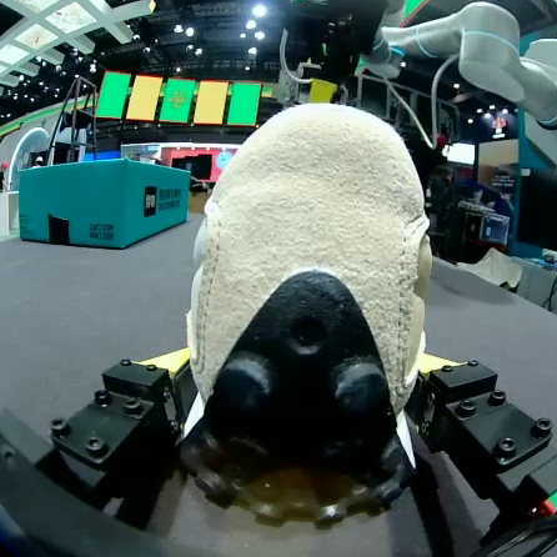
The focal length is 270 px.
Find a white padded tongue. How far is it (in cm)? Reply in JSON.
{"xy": [321, 191], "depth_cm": 5.8}
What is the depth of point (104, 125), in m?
4.015
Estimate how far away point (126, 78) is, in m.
3.834
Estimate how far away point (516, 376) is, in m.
0.132
